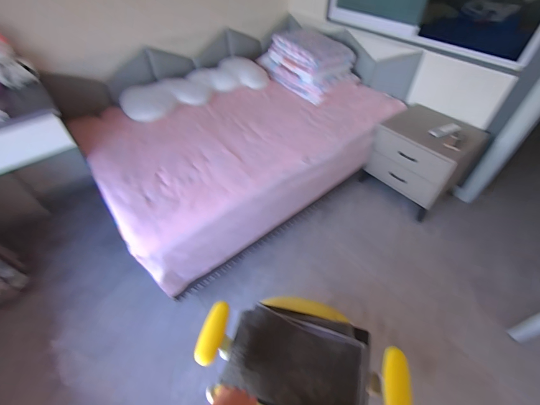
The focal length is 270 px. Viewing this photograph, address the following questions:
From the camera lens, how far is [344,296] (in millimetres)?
1331

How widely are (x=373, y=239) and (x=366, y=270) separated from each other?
0.236 metres

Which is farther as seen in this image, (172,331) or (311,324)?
(172,331)

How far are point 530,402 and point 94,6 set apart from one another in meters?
2.570

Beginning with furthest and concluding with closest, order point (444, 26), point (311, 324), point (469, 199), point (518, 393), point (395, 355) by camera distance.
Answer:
1. point (444, 26)
2. point (469, 199)
3. point (518, 393)
4. point (311, 324)
5. point (395, 355)

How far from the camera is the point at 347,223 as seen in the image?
5.130 ft

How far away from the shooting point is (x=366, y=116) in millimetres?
1515

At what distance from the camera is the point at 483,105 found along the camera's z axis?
1274mm

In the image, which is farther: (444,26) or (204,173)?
(444,26)

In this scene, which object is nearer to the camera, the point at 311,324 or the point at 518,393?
the point at 311,324

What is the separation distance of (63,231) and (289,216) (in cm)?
115.5

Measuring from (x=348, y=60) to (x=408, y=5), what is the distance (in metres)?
0.353

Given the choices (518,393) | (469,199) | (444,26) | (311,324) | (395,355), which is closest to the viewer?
(395,355)

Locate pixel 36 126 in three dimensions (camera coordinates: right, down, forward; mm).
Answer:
(-895, -293, 1039)

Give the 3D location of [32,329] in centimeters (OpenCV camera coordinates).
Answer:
(-95.4, 50.8, 109.9)

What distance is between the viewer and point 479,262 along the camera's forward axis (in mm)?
1353

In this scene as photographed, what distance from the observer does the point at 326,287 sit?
1.370 metres

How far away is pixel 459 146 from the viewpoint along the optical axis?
1.299 m

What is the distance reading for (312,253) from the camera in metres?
1.450

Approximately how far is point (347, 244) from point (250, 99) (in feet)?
3.263

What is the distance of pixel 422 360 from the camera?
1085mm

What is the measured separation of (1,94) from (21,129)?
22.0cm

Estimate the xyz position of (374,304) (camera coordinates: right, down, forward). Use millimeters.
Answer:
(496, 482, 1291)
